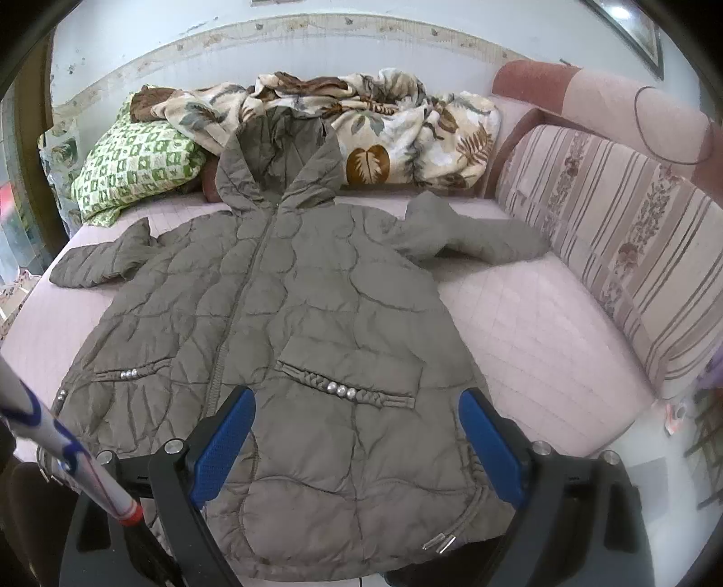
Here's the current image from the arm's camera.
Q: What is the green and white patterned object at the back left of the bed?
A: It is a pillow.
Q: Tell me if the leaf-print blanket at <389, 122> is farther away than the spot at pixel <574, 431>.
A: yes
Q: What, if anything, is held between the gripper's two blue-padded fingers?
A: Nothing is held between the fingers, which are open.
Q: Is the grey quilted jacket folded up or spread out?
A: The jacket is spread out flat.
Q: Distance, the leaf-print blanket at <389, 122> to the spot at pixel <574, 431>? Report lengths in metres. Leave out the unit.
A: 0.779
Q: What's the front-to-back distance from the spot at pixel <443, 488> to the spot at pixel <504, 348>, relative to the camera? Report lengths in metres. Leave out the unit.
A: 0.154
